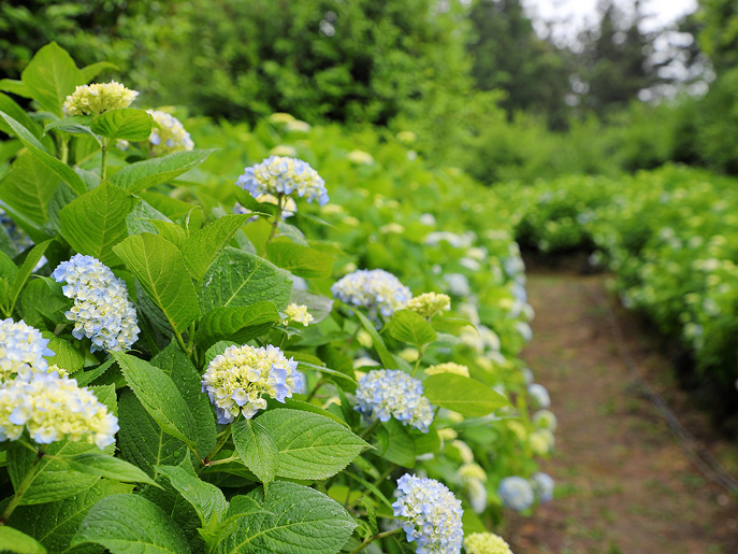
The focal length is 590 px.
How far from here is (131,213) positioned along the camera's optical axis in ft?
2.72

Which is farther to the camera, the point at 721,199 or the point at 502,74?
the point at 502,74

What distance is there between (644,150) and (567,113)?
21.6 meters

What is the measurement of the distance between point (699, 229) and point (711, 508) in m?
3.52

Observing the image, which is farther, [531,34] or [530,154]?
[531,34]

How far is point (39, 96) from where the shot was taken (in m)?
1.10

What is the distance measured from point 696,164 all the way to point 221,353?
51.8 feet

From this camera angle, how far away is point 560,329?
25.9 ft

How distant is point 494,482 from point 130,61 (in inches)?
129

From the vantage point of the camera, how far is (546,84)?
118ft

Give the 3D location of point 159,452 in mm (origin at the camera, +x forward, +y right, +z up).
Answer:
(726, -254, -213)

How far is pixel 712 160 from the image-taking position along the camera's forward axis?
12.9m

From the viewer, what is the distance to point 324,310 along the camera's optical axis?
1.04 m

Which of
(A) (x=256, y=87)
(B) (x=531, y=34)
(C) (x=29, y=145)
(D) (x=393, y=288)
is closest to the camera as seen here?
(C) (x=29, y=145)

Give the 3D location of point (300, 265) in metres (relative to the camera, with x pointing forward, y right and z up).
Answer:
(1.02, -0.12, 0.02)

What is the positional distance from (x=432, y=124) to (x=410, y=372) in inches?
184

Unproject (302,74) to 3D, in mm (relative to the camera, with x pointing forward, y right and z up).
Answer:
(5334, -597, 1817)

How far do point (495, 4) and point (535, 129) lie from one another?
23749 millimetres

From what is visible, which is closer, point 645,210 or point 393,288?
point 393,288

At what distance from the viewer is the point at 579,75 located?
125 ft

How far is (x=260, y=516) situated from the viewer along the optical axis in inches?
26.9

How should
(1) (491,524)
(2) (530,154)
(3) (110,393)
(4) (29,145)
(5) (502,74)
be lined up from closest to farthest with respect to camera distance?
(3) (110,393) → (4) (29,145) → (1) (491,524) → (2) (530,154) → (5) (502,74)

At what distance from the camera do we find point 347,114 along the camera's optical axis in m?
5.42
